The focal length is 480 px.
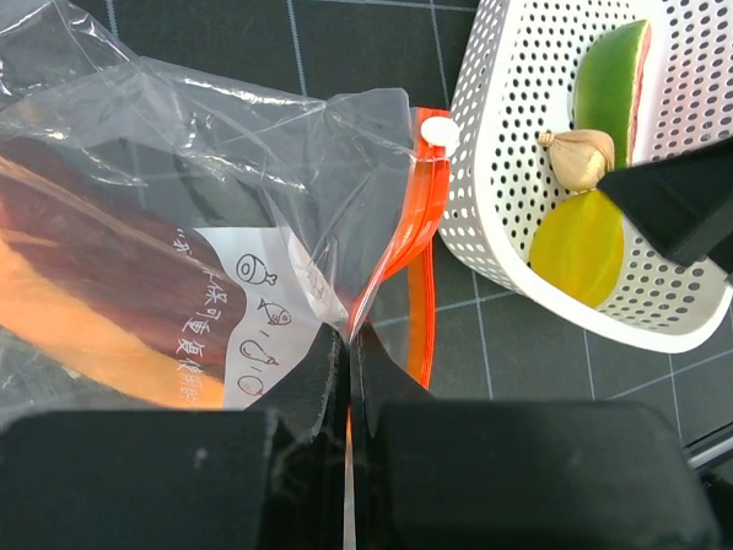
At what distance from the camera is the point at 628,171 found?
26.7cm

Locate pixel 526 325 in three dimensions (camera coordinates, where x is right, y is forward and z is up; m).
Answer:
(0.123, 0.373, -0.039)

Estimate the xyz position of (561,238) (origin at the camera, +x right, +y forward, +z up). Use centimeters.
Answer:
(14.3, 35.3, 2.7)

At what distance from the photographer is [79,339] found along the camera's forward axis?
23.9 cm

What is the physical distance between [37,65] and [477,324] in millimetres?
310

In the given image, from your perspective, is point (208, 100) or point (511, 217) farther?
point (511, 217)

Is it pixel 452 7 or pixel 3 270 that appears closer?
pixel 3 270

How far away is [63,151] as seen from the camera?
0.820ft

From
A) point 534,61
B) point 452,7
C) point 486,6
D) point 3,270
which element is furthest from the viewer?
point 534,61

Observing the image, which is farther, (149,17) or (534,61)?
(534,61)

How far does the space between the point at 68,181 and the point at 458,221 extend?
0.22 m

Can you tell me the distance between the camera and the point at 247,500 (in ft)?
0.10

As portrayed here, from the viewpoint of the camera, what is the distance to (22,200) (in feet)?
0.78

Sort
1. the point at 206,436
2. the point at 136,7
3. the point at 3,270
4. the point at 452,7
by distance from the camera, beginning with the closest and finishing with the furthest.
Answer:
1. the point at 206,436
2. the point at 3,270
3. the point at 136,7
4. the point at 452,7

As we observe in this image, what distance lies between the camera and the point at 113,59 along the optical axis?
25.9 centimetres

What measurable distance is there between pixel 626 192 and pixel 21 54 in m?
0.33

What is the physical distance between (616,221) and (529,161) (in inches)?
3.11

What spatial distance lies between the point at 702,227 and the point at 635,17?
312 millimetres

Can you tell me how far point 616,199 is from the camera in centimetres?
26.8

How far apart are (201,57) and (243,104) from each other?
35 millimetres

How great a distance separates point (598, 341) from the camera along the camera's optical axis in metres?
0.41

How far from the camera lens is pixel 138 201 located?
26.1 centimetres

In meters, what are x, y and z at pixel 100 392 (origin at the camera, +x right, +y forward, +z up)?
(-0.138, 0.246, -0.061)
